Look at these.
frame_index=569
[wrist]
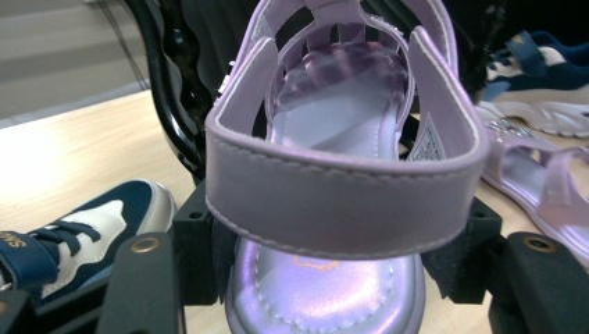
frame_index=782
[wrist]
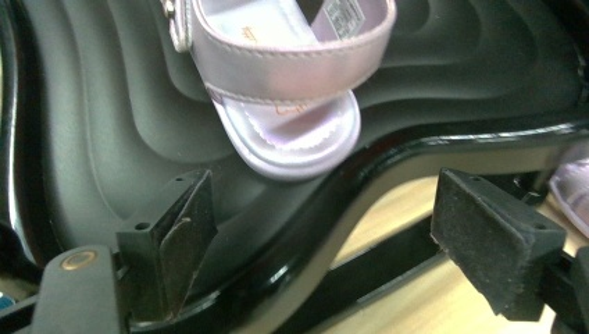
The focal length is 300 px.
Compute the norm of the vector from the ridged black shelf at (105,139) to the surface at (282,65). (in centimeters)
Straight line: 9.4 cm.
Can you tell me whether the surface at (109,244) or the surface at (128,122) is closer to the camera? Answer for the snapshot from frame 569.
The surface at (109,244) is nearer.
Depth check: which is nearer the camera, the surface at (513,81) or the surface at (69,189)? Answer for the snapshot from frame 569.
It's the surface at (69,189).
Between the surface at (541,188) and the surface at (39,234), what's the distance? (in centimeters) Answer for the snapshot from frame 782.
Looks like 28.0 cm.
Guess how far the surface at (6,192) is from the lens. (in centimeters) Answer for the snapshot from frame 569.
Estimated at 31.0 cm.
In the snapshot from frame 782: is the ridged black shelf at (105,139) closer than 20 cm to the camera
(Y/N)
Y.
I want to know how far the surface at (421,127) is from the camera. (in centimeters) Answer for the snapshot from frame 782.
Roughly 12.5 cm from the viewpoint.
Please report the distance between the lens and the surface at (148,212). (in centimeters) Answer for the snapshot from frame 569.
About 23.7 cm from the camera.
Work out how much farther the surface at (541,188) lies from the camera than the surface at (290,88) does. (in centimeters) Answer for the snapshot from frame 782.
12.6 cm.
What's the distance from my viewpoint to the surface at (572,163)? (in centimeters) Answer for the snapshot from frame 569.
Somewhere near 32.5 cm.
